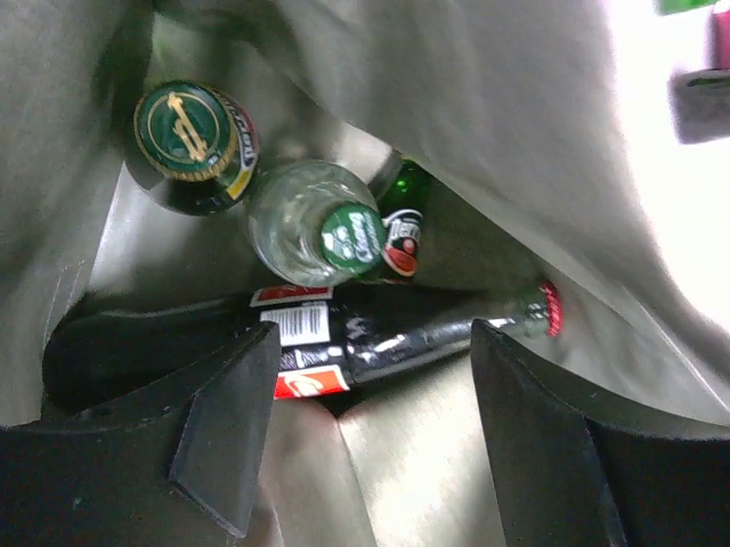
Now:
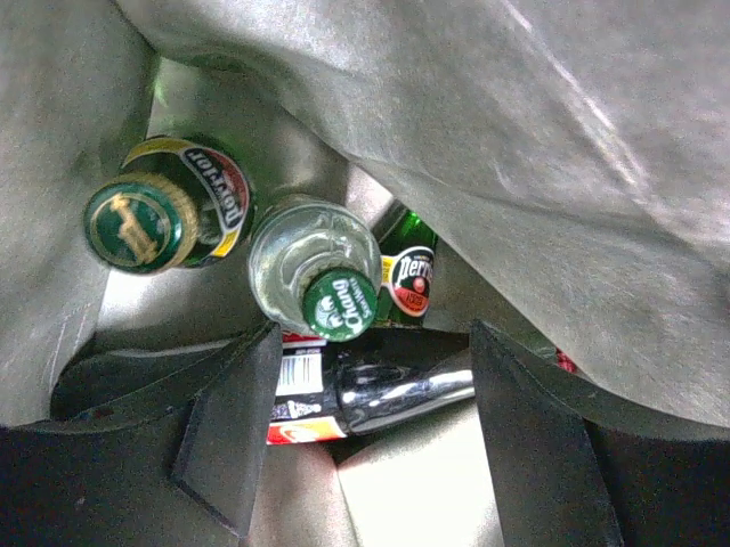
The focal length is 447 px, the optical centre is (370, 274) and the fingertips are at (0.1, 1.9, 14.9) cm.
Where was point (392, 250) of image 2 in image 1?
[384, 211]
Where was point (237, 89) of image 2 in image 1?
[232, 53]
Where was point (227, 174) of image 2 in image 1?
[242, 115]
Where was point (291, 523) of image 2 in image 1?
[294, 473]
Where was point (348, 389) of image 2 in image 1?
[352, 340]
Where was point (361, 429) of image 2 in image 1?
[364, 379]
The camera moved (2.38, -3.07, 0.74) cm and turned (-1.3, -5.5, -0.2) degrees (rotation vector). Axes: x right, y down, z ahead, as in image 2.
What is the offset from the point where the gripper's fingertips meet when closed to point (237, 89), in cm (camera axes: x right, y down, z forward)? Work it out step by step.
Match in image 1: (232, 53)
Lens distortion: small
Corrected for the turn = (232, 53) rotated by (1.3, 5.5, 0.2) degrees = (277, 45)
Parallax in y = 45 - 89 = -44 px
Pixels from centre = 45 - 274 = -229 px
Depth = (focal length * move down - pixels from centre * move ahead) / parallax = (447 * (-3.07) - (-229) * 0.74) / (-44) = (-1372.29 - (-169.46)) / (-44) = -1202.83 / (-44) = 27.3 cm
Right of the camera = (x - centre x) * depth / focal length = (237 - 370) * 27.3 / 447 = -8.1 cm
Down from the camera = (y - centre y) * depth / focal length = (89 - 274) * 27.3 / 447 = -11.3 cm
Offset = (right, down, depth) - fingertips = (-8.1, -11.3, 27.3) - (0.1, 1.9, 14.9) = (-8.2, -13.2, 12.4) cm
If I closed now, would that point be between the fingertips? no
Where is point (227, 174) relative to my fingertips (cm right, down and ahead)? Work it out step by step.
Match in image 1: (242, 115)
Lens distortion: small
Corrected for the turn = (242, 115) rotated by (1.3, 5.5, 0.2) degrees = (287, 107)
Parallax in y = 107 - 174 = -67 px
Pixels from centre = 107 - 274 = -167 px
Depth = (focal length * move down - pixels from centre * move ahead) / parallax = (447 * (-3.07) - (-167) * 0.74) / (-67) = (-1372.29 - (-123.58)) / (-67) = -1248.71 / (-67) = 18.6 cm
Right of the camera = (x - centre x) * depth / focal length = (227 - 370) * 18.6 / 447 = -6.0 cm
Down from the camera = (y - centre y) * depth / focal length = (174 - 274) * 18.6 / 447 = -4.2 cm
Offset = (right, down, depth) - fingertips = (-6.0, -4.2, 18.6) - (0.1, 1.9, 14.9) = (-6.1, -6.1, 3.7) cm
If I closed now, would that point be between the fingertips? no
